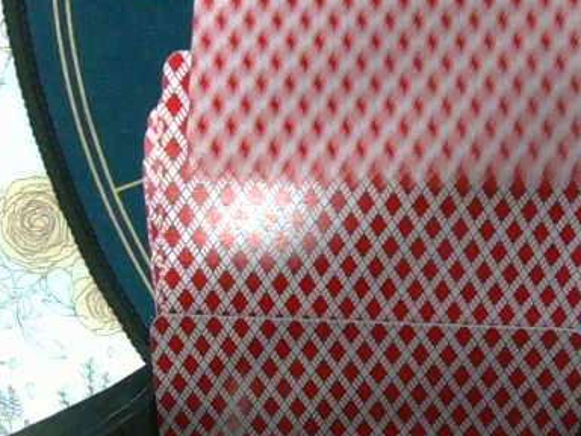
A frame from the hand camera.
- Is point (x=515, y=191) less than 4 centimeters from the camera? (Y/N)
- N
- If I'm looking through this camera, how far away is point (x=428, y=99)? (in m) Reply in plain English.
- Along the camera's viewing axis, point (x=428, y=99) is 0.091 meters out.
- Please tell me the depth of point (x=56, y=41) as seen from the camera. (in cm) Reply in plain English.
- Measured from the camera, point (x=56, y=41) is 27.5 centimeters away.
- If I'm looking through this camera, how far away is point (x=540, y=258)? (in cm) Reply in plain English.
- The distance between the lens and point (x=540, y=258) is 9.0 centimeters.
